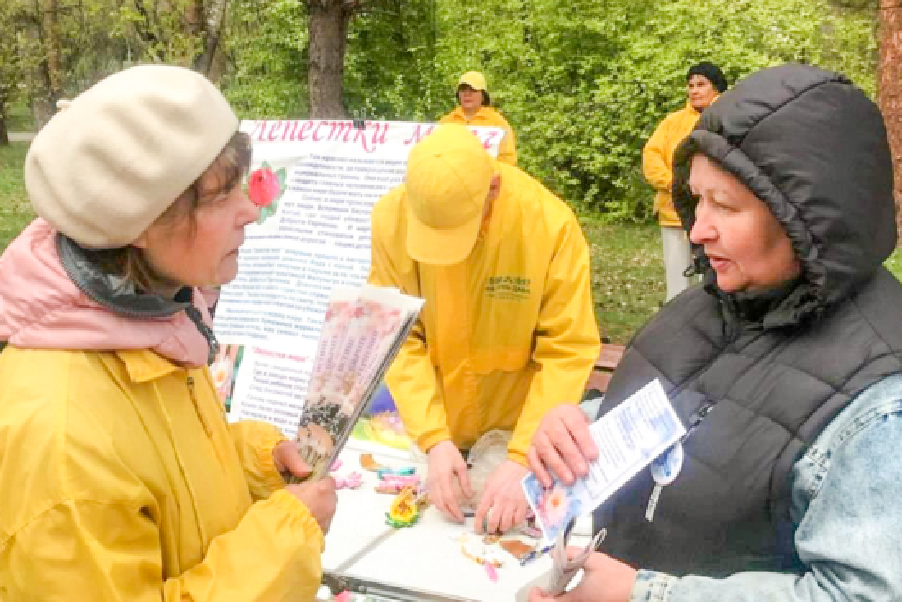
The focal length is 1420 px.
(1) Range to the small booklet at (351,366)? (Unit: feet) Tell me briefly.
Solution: I'd say 6.6 feet.
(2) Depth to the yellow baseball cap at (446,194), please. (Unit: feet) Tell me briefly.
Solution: The yellow baseball cap at (446,194) sits about 7.8 feet away.
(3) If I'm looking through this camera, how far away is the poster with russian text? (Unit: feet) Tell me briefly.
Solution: Roughly 10.3 feet from the viewpoint.
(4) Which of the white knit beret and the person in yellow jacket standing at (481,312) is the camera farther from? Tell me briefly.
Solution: The person in yellow jacket standing sits farther back.
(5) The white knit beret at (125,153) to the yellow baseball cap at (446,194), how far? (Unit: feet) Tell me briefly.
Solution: Around 2.5 feet.
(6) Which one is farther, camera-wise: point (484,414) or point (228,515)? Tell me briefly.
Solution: Point (484,414) is farther.
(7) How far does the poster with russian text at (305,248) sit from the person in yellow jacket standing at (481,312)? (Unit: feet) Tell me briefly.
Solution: The distance is about 2.2 feet.
